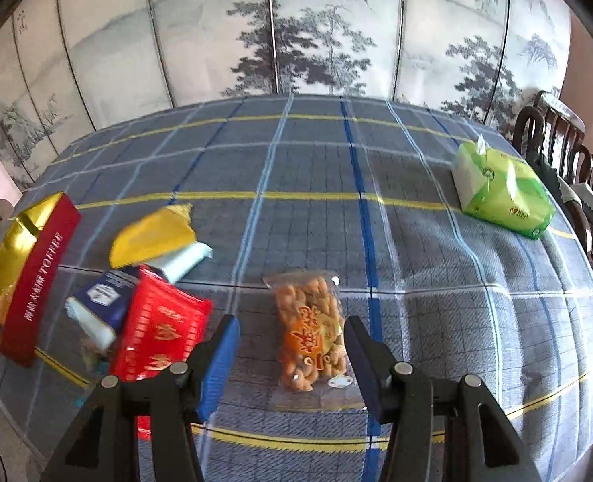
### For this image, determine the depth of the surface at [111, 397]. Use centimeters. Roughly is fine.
About 5 centimeters

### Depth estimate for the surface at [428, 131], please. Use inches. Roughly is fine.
About 14 inches

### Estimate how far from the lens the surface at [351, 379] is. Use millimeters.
About 129 millimeters

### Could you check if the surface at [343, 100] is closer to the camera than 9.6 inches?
No

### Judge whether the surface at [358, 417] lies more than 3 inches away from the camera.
Yes

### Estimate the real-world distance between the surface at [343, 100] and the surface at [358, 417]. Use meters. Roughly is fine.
About 0.52 meters

